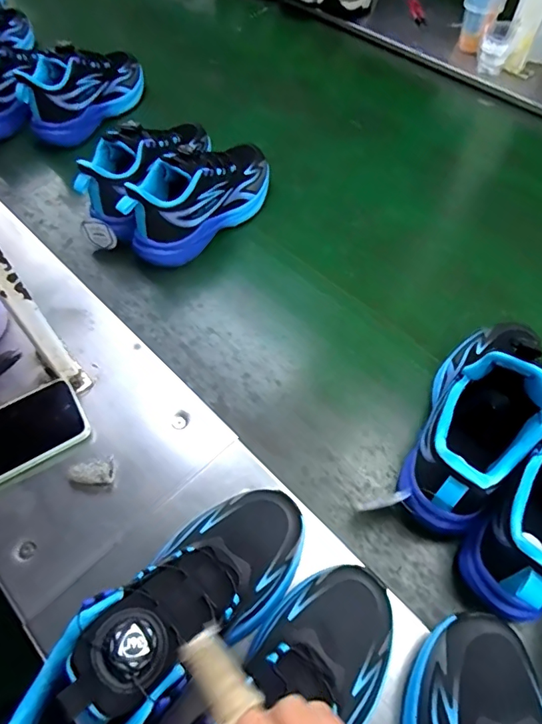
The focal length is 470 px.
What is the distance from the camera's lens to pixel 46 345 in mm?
451

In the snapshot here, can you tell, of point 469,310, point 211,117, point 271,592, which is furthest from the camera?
point 211,117

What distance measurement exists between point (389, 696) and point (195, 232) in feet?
1.760

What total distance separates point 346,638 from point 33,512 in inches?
11.82

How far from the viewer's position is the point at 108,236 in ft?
2.080

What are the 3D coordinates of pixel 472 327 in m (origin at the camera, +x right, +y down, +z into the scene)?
(0.241, -0.042, 0.567)

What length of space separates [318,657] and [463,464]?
0.179m

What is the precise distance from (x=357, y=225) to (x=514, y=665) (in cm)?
52.4

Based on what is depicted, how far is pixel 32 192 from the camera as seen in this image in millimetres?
736

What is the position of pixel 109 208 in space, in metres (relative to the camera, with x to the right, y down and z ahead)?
(-0.211, -0.200, 0.618)

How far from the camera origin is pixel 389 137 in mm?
918

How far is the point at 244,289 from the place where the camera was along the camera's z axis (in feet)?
2.063

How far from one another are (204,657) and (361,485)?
0.259m

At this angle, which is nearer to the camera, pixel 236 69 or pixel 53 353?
pixel 53 353

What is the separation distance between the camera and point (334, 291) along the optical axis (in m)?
0.621

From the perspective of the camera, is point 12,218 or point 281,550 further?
point 12,218

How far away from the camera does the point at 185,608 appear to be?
316mm

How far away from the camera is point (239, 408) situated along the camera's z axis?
513 mm

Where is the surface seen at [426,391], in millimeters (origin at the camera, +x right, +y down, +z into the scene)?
(174, 33, 530)

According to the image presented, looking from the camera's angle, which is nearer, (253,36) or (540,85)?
(540,85)

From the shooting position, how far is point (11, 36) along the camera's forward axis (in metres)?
0.921

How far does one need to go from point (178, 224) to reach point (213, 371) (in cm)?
20.0

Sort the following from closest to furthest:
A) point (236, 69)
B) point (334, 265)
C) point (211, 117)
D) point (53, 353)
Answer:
point (53, 353) → point (334, 265) → point (211, 117) → point (236, 69)
